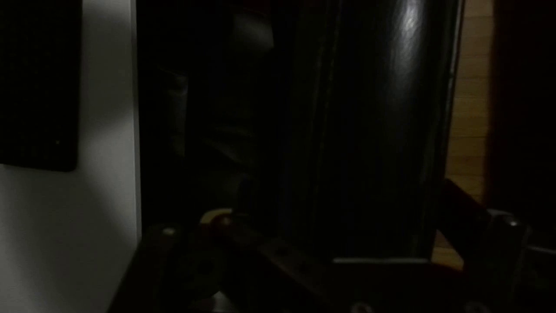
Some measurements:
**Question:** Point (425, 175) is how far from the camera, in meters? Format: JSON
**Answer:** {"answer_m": 0.14}

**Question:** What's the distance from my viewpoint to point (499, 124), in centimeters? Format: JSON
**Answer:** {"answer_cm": 106}

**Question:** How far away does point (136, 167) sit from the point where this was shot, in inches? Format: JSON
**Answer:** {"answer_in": 19}

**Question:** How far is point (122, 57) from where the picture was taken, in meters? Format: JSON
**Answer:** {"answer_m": 0.47}

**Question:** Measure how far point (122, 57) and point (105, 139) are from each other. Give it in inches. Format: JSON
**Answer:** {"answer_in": 5}

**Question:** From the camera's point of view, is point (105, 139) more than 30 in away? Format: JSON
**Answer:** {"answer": false}

